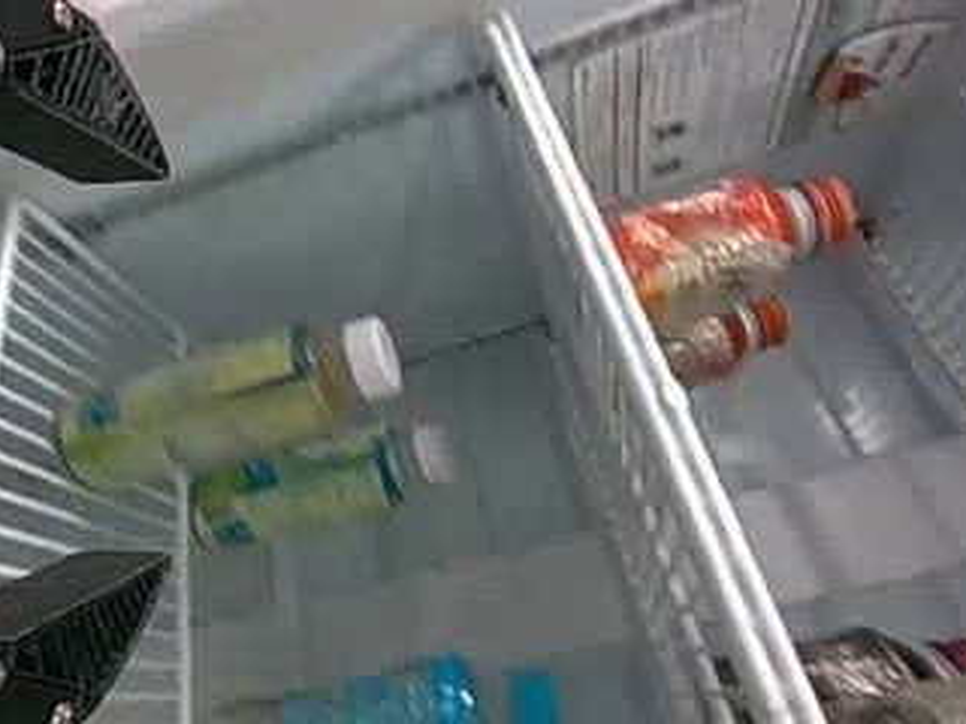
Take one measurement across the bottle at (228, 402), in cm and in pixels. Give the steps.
Real span ~ 5.5 cm
Edge pixels: (213, 350), (243, 454)
Apparent span = sqrt((243 - 213)**2 + (454 - 350)**2) = 108 px
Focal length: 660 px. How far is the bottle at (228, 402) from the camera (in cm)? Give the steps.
Depth = focal length * real span / apparent span = 660 * 5.5 / 108 = 33.6 cm
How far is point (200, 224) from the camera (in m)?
0.42
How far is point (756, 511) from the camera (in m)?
0.50
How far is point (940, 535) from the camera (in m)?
0.46
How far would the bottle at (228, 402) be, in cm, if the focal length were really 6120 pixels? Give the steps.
Depth = focal length * real span / apparent span = 6120 * 5.5 / 108 = 311.7 cm
